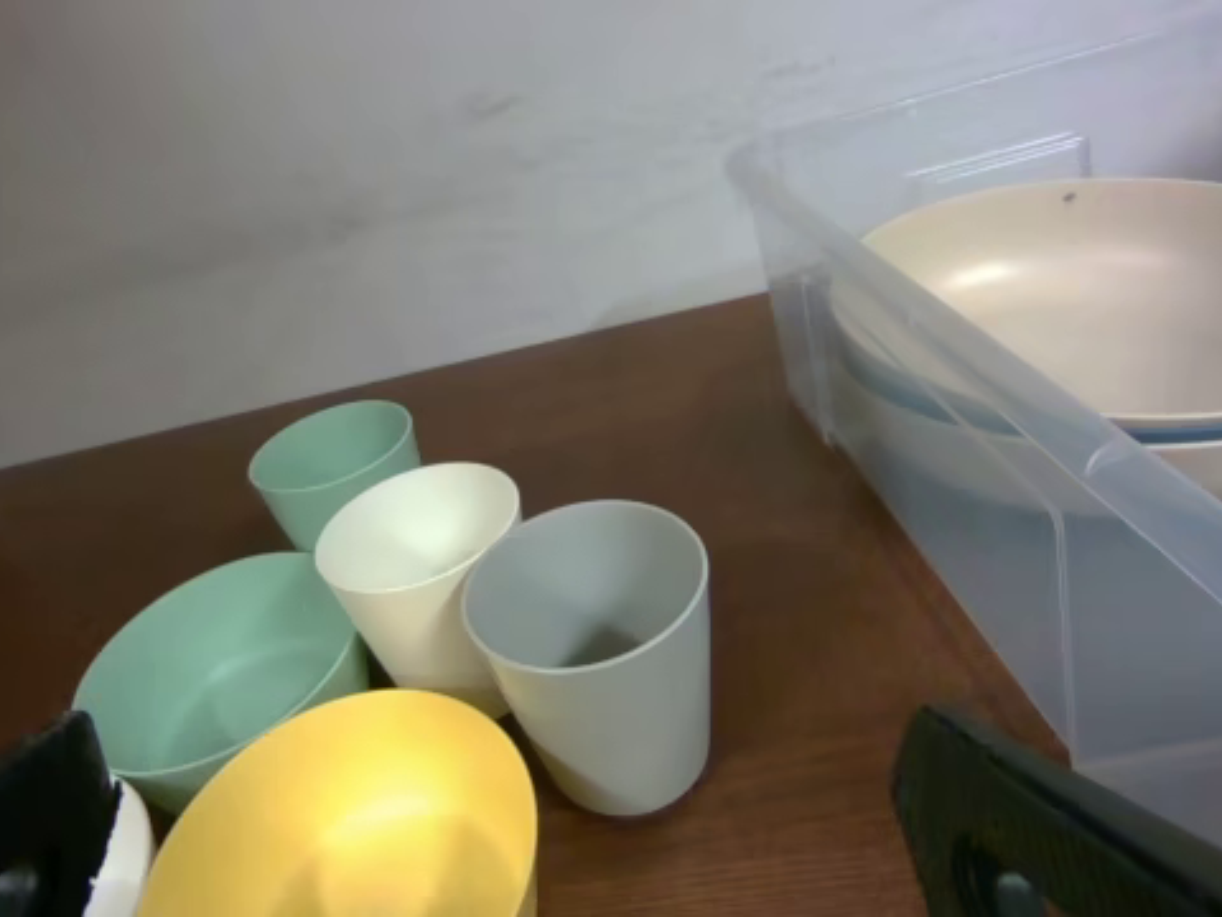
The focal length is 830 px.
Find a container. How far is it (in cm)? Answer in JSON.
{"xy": [1190, 87], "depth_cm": 41.4}
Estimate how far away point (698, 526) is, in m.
0.391
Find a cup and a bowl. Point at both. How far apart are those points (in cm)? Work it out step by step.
Cup: pixel (586, 594), depth ≈ 29.3 cm
Bowl: pixel (365, 816), depth ≈ 29.0 cm
Offset in the image plane ≈ 11.0 cm
Depth offset = 29.3 - 29.0 = 0.3 cm
Distance = √(offset in the image plane² + depth offset²) = √(11.0² + 0.3²) = 11.0 cm
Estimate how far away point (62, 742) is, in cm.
8.6
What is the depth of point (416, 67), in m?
0.535
